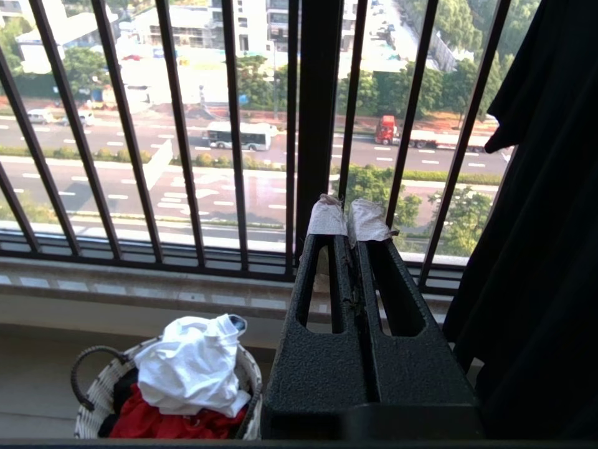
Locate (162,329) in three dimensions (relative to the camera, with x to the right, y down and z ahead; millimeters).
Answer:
(-419, 319, 1264)

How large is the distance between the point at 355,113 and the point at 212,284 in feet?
2.100

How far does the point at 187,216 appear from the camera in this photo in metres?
1.126

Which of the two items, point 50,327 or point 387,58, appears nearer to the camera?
point 387,58

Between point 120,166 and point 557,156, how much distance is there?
0.953 m

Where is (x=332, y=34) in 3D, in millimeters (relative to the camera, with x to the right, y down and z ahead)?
(65, -368, 782)

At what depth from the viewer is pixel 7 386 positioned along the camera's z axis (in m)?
1.235

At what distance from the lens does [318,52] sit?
2.631 feet

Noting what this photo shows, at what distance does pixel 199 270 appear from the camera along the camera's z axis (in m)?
1.177

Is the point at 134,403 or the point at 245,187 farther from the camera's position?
the point at 245,187

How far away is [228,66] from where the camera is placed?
837mm

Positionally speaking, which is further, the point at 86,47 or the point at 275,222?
the point at 275,222

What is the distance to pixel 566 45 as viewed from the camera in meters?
0.432

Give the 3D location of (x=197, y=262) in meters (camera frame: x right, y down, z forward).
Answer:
(-0.291, 0.104, 1.179)

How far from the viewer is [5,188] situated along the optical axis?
1.078 m

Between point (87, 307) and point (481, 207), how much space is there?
44.93 inches

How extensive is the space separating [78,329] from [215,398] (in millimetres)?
728

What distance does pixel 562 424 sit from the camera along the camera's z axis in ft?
1.587

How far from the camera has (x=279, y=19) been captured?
78.4 cm

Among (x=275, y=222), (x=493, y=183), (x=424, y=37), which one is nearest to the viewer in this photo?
(x=424, y=37)

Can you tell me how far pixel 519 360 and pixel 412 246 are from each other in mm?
628

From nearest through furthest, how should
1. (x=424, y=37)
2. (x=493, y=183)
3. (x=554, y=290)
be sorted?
(x=554, y=290)
(x=424, y=37)
(x=493, y=183)

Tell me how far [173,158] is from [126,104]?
15.6 cm
